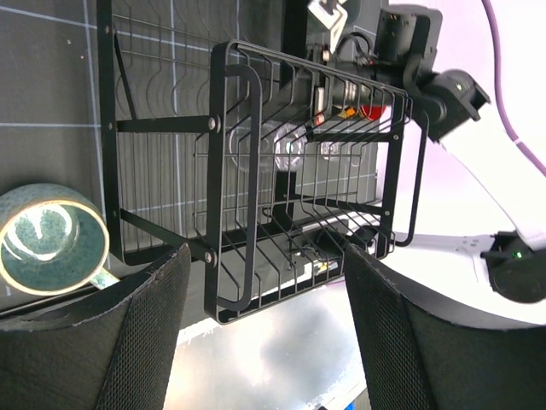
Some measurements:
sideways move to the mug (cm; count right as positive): -23.8
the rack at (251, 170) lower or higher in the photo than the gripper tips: higher
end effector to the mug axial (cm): 13.3
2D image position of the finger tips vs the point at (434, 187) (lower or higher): lower
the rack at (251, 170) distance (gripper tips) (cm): 8.7
